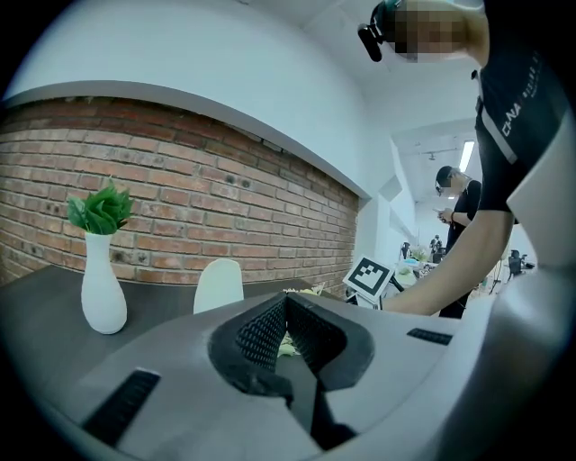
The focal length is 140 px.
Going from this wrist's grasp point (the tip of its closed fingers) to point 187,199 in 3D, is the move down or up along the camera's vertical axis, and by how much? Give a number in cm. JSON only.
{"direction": "up", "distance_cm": 16.2}

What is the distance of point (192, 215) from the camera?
17.70 inches

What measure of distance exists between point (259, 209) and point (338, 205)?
0.67 meters

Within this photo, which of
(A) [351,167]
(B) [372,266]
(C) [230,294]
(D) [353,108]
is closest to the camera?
(C) [230,294]

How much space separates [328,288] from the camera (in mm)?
982

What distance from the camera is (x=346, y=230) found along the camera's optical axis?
1.10m

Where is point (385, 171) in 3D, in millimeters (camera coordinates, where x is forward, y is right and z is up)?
(1002, 880, 509)

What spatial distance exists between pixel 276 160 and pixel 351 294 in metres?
0.67

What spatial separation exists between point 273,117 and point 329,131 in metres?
0.42

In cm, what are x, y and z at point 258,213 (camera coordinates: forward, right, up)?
(61.7, -13.0, 6.8)

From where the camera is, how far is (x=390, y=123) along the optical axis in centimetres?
100.3

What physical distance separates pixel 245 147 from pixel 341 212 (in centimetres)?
82.7

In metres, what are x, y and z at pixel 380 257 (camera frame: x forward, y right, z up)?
(1.104, 0.868, -0.274)

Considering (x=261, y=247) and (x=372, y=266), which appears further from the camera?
(x=261, y=247)

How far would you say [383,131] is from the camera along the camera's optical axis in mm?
1021

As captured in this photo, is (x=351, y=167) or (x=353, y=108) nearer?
(x=351, y=167)

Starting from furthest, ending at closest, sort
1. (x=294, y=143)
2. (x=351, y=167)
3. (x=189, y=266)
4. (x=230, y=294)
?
(x=351, y=167), (x=294, y=143), (x=189, y=266), (x=230, y=294)

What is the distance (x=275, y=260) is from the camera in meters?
0.68

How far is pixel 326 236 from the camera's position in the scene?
0.92m

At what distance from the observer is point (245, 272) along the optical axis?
1.919ft

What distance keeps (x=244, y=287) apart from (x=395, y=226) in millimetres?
2559

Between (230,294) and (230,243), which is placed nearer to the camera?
(230,294)

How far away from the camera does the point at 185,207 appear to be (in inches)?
17.09

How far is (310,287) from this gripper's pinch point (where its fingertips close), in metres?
0.61

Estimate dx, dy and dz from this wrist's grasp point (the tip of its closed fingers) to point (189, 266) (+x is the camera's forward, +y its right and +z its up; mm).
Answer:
(335, -380, -94)

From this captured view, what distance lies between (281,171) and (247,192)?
0.742 ft

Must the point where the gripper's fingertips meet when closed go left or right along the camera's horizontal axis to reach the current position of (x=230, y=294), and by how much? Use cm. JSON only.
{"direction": "left", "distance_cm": 8.1}
